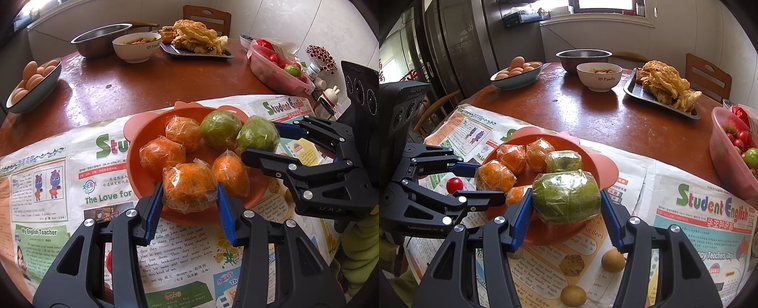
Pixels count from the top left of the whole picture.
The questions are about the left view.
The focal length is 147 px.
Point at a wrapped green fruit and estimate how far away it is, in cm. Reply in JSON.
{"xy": [220, 128], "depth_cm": 13.7}
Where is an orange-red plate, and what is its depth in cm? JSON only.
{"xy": [139, 133], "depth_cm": 14.3}
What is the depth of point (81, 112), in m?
0.18
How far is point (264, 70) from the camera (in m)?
0.28
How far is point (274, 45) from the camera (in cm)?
32.5
